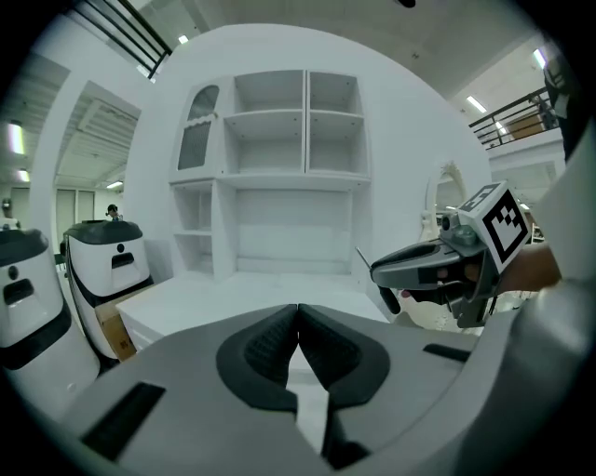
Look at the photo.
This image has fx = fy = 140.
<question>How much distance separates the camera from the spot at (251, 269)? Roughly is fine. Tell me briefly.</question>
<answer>Around 33 inches.</answer>
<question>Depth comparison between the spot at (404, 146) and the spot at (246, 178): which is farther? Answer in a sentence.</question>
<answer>The spot at (404, 146) is further away.</answer>
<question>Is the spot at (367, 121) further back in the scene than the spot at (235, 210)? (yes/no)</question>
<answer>no</answer>
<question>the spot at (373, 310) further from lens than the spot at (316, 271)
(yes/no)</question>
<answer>no</answer>
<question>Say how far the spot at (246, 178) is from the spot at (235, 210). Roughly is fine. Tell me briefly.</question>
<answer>Straight line: 10 inches.</answer>
